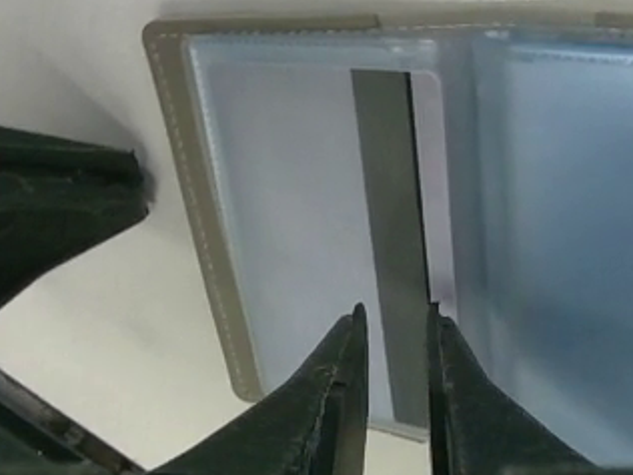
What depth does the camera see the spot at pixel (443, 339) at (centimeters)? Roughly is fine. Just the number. 12
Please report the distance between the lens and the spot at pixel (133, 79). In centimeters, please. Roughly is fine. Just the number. 20
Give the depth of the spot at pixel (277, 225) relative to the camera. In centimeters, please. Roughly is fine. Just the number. 18
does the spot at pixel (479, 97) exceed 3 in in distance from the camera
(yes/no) Yes.
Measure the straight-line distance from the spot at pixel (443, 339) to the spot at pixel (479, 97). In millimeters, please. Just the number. 46
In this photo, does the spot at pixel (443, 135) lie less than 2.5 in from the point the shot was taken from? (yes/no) No.
